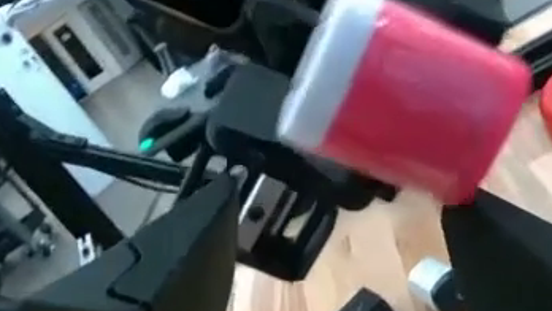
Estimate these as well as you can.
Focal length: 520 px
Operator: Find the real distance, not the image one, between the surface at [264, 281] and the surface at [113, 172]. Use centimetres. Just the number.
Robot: 20.9
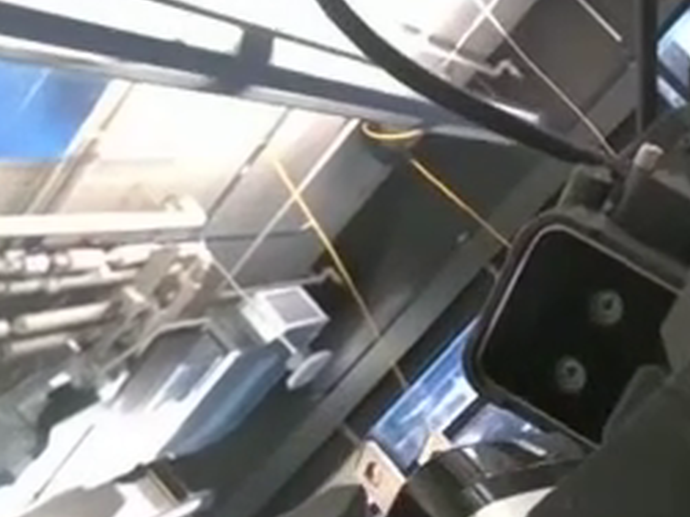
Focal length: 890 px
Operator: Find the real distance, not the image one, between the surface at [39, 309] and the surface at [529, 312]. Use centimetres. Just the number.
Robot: 403.9
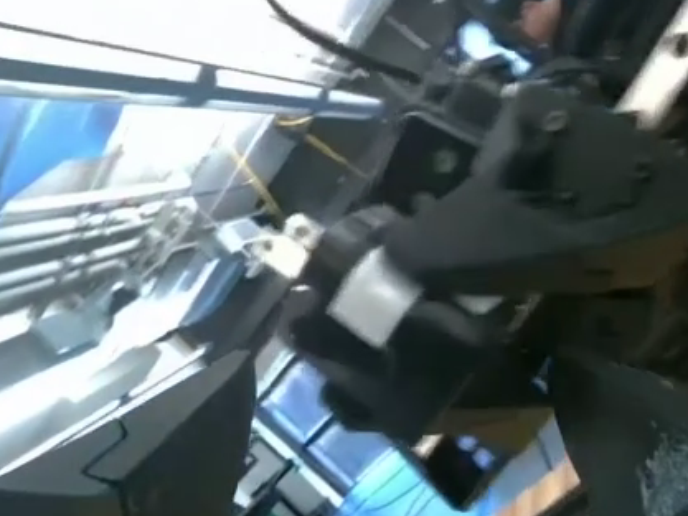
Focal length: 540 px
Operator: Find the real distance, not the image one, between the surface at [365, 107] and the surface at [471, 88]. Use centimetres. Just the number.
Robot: 436.1
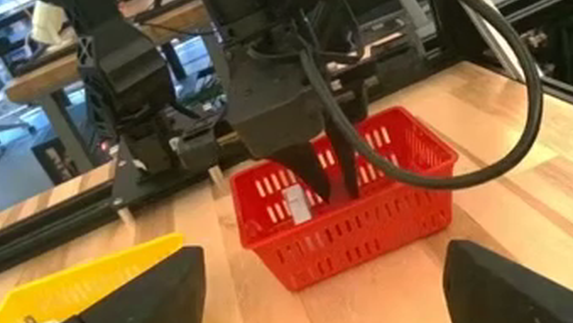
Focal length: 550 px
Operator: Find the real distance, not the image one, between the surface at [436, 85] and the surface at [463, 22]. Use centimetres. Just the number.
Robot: 7.4
